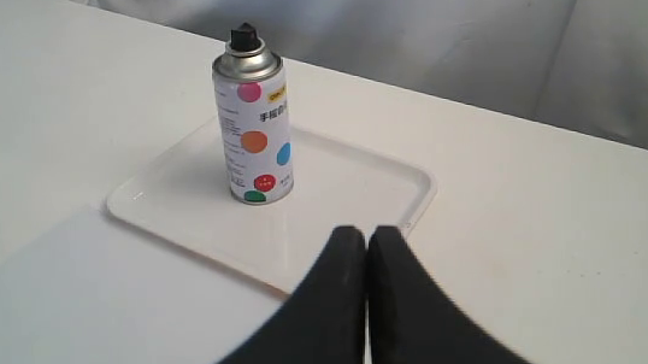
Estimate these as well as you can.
| the spray can located at <247, 75> L/R | left |
| the black nozzle located at <245, 41> left-right relation to gripper | left |
| end effector to the spray can located at <247, 75> axial (cm) | 34.7 |
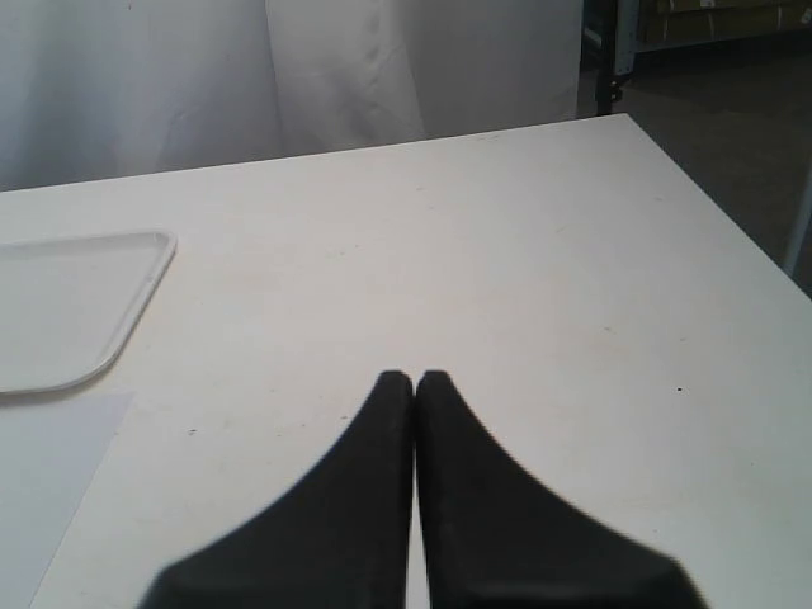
| the paper located at <55, 440> L/R | left |
| end effector to the paper located at <55, 440> axial (cm) | 21.1 |
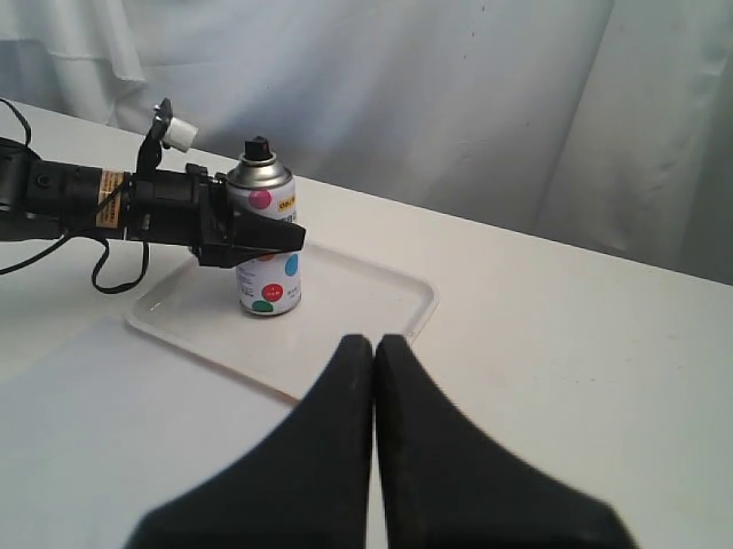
| the spray can located at <260, 185> L/R | left |
| end effector to the spray can located at <260, 185> axial (cm) | 33.8 |
